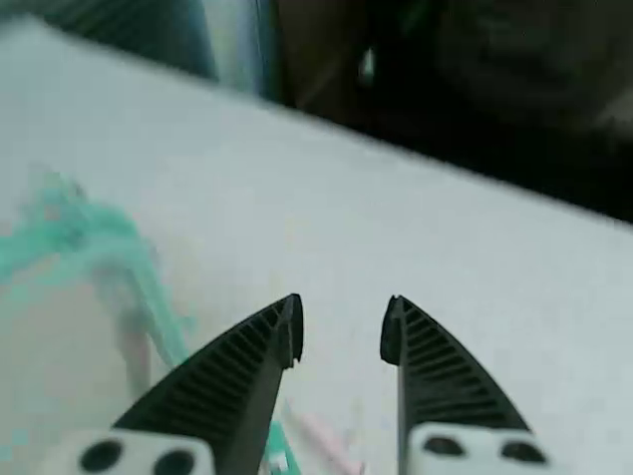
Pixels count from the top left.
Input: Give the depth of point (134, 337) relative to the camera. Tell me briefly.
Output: Maybe 36.2 cm.
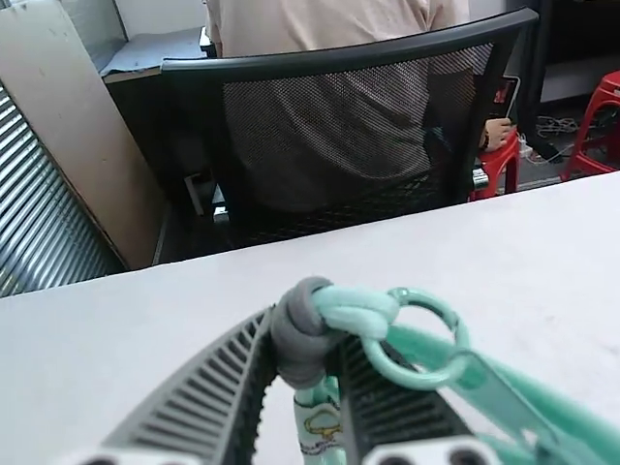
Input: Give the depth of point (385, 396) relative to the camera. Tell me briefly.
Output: Maybe 9.7 cm.
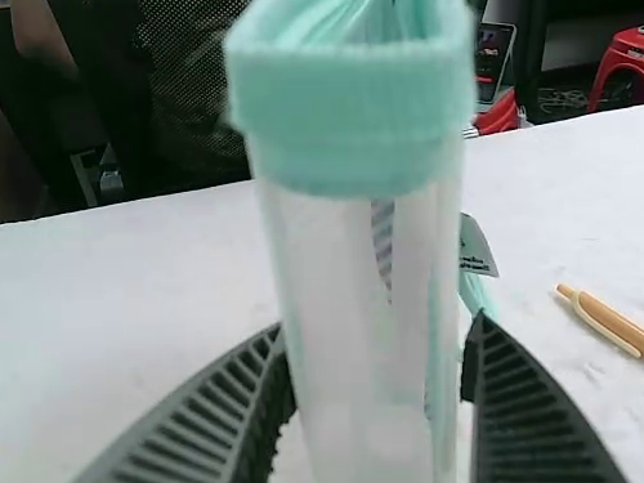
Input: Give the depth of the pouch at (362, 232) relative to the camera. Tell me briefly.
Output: Maybe 8.8 cm.
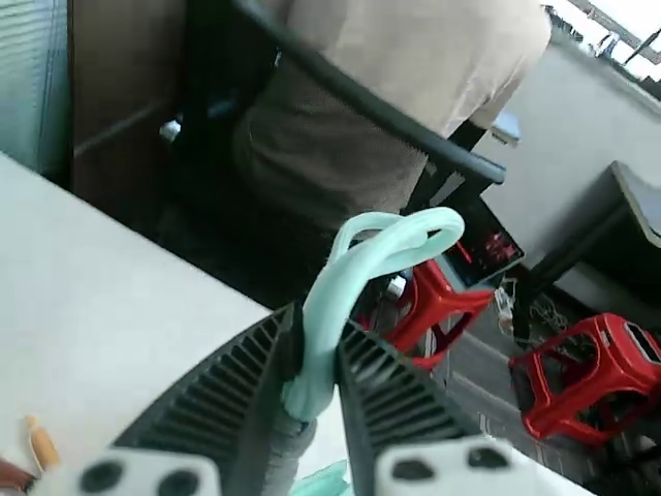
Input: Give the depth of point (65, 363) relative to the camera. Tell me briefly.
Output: Maybe 39.9 cm.
